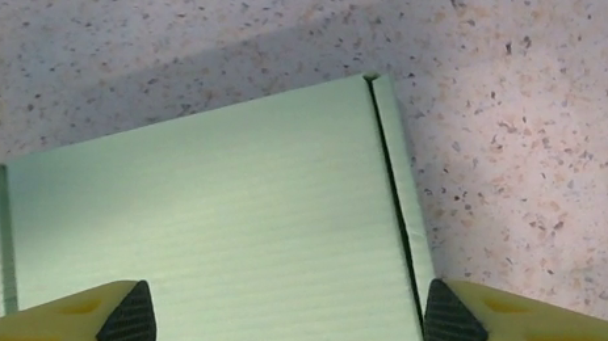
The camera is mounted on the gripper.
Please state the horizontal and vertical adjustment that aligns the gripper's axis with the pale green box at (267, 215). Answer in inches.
0.2 in to the left, 1.1 in down
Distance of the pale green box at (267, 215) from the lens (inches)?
6.4 in
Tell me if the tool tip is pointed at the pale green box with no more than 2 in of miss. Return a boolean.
true
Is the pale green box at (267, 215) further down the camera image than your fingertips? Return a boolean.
false
